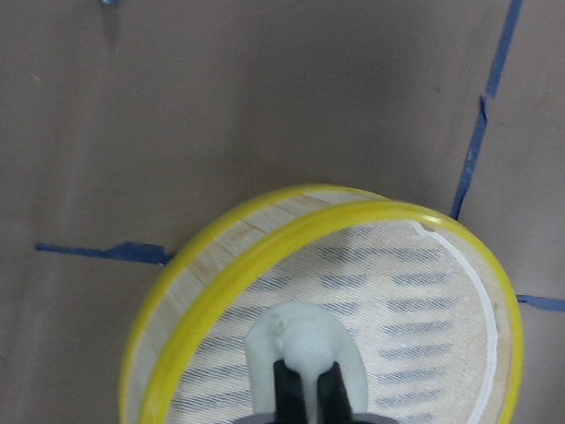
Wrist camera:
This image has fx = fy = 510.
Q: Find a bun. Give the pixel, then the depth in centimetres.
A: (298,337), 15 cm
